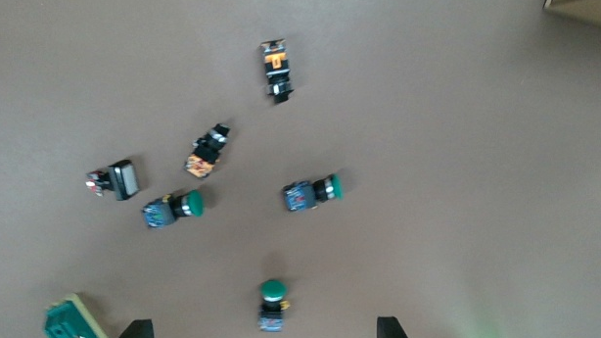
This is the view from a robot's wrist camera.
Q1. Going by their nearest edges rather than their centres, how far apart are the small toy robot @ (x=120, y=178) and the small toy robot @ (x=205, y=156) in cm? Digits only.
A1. 7.2

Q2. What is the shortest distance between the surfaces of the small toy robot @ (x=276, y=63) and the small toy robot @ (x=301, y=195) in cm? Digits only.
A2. 11.4

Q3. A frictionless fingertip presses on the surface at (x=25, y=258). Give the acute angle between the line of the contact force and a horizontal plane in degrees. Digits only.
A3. 90

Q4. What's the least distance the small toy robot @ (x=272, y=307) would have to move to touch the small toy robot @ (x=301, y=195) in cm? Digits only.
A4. 12.2

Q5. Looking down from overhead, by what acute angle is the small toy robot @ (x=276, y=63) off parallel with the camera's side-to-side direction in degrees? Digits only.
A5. 80

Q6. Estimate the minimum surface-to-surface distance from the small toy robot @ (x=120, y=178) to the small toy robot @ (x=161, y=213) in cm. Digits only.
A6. 2.2

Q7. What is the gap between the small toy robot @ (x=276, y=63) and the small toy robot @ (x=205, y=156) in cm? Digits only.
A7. 7.1

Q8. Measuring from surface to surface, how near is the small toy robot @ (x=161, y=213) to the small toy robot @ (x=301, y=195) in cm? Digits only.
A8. 11.0

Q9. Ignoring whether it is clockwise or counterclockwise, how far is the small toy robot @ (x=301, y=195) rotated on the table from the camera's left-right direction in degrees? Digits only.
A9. 15

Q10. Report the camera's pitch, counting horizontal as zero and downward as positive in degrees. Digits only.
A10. 74

